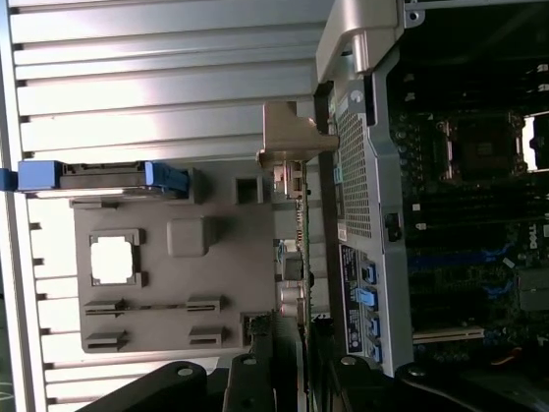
is the point at column 127, row 74 further away than 80 cm from cam

No.

How far off is the point at column 9, row 147 from whoever took this picture (centimetres)? No need to be exact.

About 43 cm.

What is the distance between the camera and the point at column 228, row 115 (centimetres)? No need to be exact.

About 43 cm.

Checking: how far is the point at column 228, row 115 from the point at column 161, row 216 (centimetres)? No need to be exact.

About 13 cm.

Estimate depth: the point at column 289, row 61. Measure in centimetres. No need to be exact.

About 43 cm.

From the camera, how far is the point at column 192, row 207 (centimetres)? No need to be exact.

About 43 cm.

distance camera the point at column 161, row 216
Measure in centimetres. No need to be exact.

About 43 cm.

